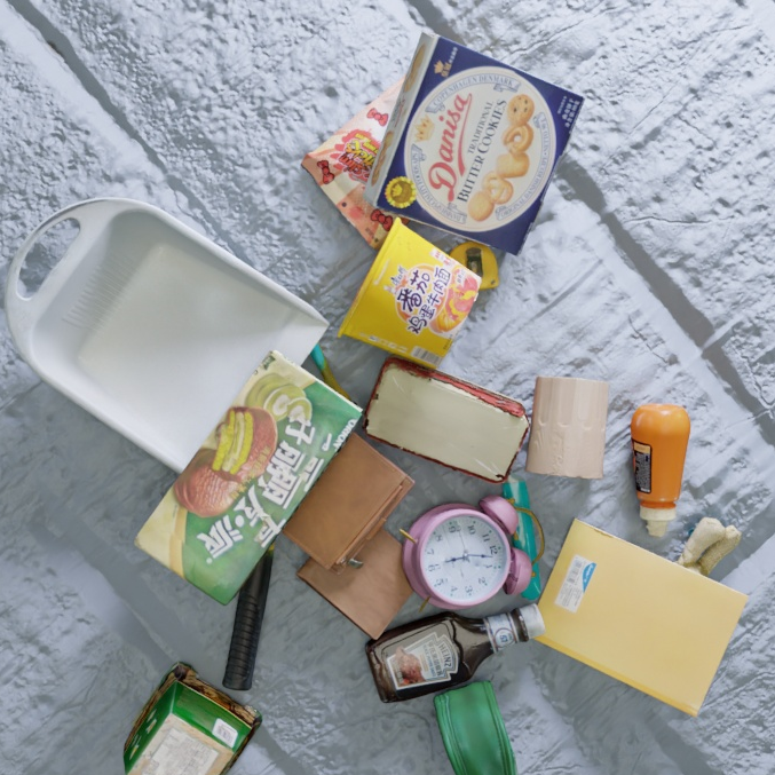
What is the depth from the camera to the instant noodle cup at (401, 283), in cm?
109.3
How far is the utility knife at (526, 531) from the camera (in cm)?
118.1
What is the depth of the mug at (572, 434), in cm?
113.9
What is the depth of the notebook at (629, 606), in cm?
116.1
